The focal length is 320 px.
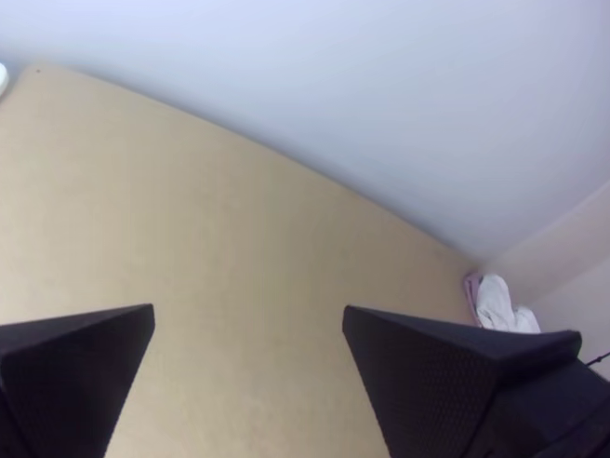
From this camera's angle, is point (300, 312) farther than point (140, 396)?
Yes

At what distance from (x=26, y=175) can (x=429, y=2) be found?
634 millimetres

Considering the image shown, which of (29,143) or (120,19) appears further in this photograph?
(120,19)

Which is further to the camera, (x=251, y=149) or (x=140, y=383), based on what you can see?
(x=251, y=149)

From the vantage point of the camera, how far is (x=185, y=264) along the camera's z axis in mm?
327

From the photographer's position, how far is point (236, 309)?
13.38 inches

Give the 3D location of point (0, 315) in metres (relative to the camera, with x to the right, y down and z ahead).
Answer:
(-0.256, 0.076, 0.174)

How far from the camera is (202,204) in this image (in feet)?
1.256

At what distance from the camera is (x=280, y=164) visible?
0.525 meters

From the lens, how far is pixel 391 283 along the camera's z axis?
1.845ft

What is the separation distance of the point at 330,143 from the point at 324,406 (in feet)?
1.680

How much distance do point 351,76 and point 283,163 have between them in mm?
211

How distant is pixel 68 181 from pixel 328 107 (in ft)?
1.573

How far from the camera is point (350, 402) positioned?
374 millimetres

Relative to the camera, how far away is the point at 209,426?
0.254 meters

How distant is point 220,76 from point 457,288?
0.729 m

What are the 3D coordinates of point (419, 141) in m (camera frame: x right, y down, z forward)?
(0.264, -0.192, 0.674)

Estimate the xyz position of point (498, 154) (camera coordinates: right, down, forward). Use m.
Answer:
(0.508, -0.187, 0.703)

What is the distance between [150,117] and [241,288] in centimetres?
27.3

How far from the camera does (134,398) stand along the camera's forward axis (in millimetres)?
224

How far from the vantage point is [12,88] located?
267mm

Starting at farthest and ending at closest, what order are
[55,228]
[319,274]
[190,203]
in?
1. [319,274]
2. [190,203]
3. [55,228]

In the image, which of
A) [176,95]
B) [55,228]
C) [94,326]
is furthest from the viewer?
[176,95]
